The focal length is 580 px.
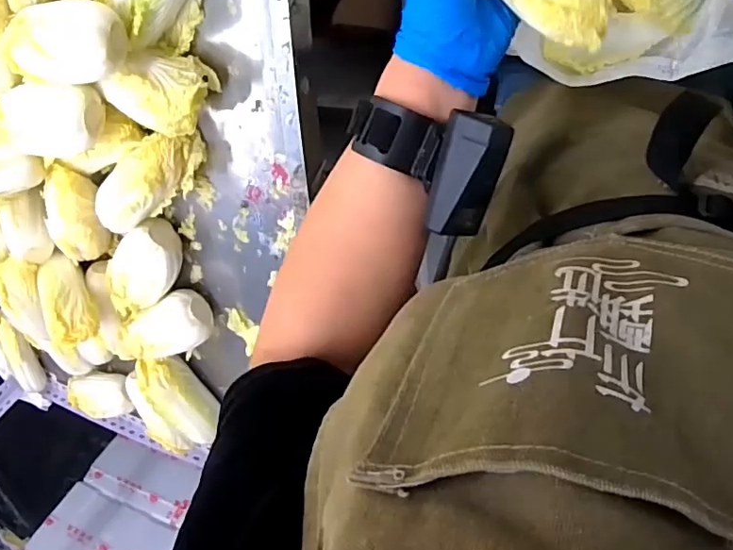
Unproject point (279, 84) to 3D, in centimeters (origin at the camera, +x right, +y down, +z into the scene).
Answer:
(-7.8, -16.4, 48.4)

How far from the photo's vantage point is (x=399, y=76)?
323 mm

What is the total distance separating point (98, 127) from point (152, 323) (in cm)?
25.8

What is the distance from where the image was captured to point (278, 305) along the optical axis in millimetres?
361

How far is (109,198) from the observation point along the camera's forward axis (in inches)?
22.81

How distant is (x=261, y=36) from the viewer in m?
0.49

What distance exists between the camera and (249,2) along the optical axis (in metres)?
0.48

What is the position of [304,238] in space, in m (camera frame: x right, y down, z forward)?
(-0.038, -0.022, 0.356)

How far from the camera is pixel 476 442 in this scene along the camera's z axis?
0.530 feet

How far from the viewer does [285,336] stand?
357 mm

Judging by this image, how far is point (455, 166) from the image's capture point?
0.30 metres

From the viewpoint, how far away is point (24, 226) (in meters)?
0.63

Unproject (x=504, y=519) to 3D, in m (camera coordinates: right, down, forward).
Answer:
(0.035, 0.067, 0.144)

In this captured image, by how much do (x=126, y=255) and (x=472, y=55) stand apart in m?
0.50

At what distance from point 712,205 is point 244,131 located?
0.42 meters

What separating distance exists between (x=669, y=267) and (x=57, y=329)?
0.65 meters

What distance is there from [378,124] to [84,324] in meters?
0.50
